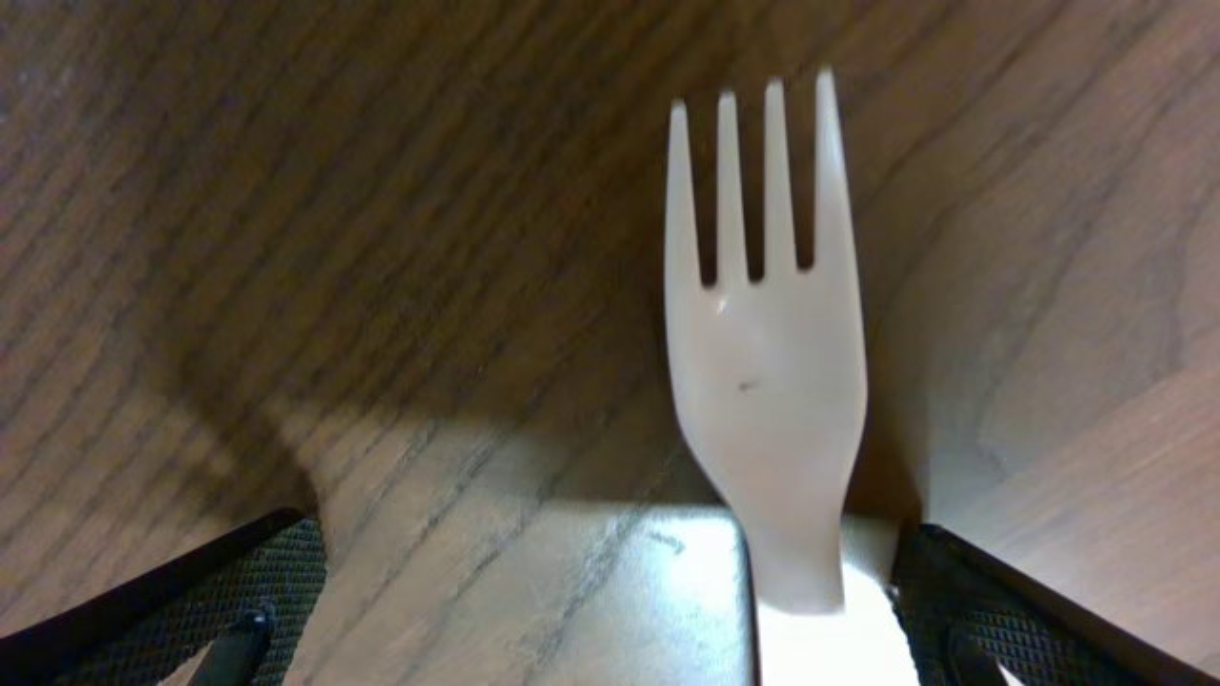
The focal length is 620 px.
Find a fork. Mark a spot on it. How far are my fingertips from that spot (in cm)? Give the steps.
Where the fingertips would meet: at (603, 567), depth ≈ 9.5 cm
Fork: at (765, 336), depth ≈ 7.8 cm
Forward = object depth − fingertip depth = 7.8 − 9.5 = -1.7 cm
Right of the fingertips ≈ 2.0 cm
Down from the fingertips ≈ -3.5 cm
Total distance = √(forward² + right² + down²) = √((-1.7)² + 2.0² + (-3.5)²) = 4.4 cm
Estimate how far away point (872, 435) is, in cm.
8.7
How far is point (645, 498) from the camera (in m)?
0.091
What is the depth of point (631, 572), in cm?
9.5
